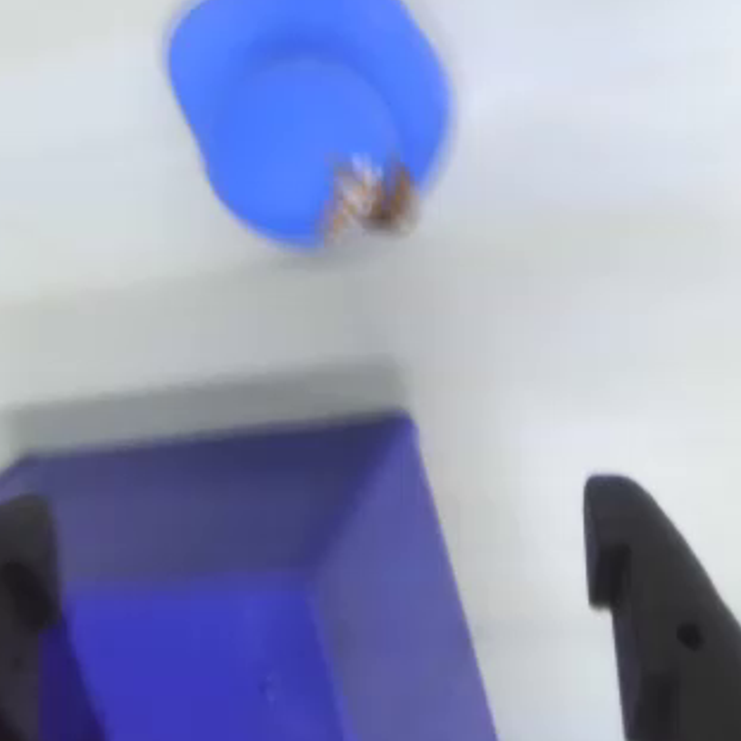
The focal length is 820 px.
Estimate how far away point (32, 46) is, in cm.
26.8
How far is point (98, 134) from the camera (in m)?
0.266
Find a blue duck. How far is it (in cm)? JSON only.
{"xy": [306, 103], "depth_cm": 22.8}
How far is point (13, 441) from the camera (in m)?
0.283
